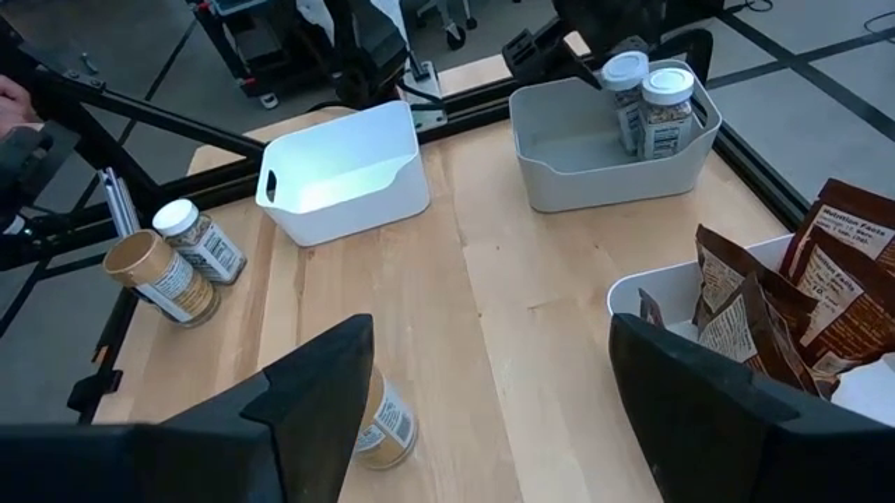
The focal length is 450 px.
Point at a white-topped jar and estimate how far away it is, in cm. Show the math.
Position in the image: (666, 85)
Edge pixels: (664, 156), (668, 68)
Apparent span = √((668 − 664)² + (156 − 68)²) = 88 px
Actual span ≈ 8.3 cm
Depth = focal length × actual span / apparent span = 450 × 8.3 / 88 = 42.4 cm
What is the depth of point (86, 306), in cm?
200.7
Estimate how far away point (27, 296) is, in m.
2.15
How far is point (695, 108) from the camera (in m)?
0.51
